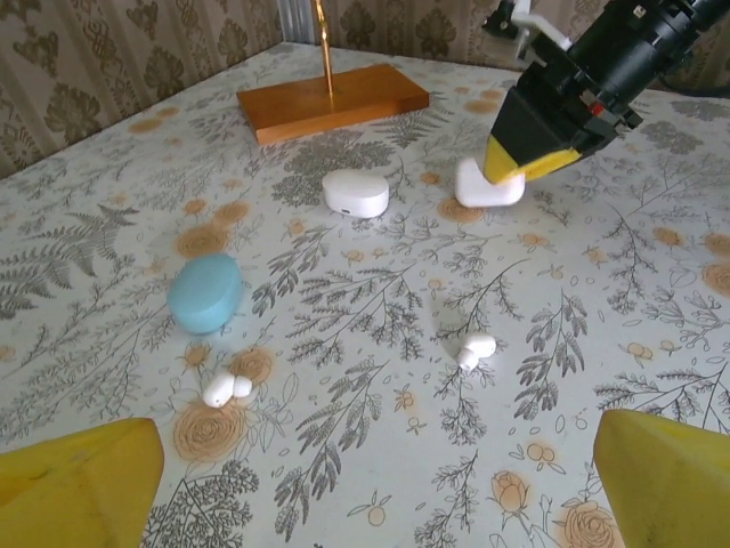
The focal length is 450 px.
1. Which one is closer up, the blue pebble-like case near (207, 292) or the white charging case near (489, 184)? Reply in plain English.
The blue pebble-like case is closer to the camera.
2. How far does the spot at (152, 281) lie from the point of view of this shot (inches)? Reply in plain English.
Somewhere near 13.2 inches.
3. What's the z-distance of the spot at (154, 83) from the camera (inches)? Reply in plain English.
Maybe 23.6 inches.
